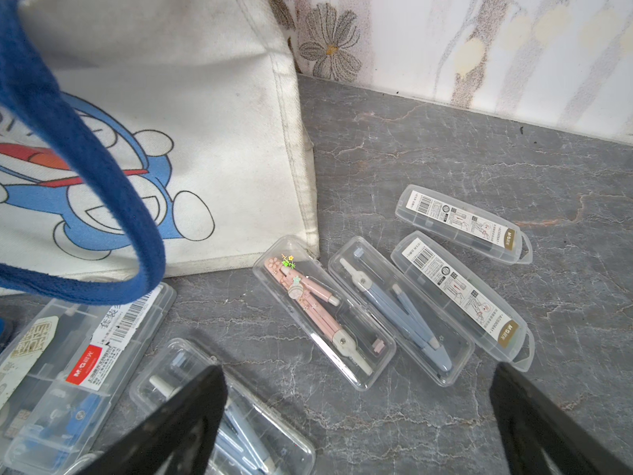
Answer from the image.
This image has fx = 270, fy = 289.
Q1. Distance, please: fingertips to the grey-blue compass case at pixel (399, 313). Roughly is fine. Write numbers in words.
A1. fifteen centimetres

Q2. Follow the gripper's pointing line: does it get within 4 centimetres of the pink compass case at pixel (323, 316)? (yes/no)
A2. no

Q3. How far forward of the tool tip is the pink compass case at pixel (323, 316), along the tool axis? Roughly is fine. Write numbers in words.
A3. eleven centimetres

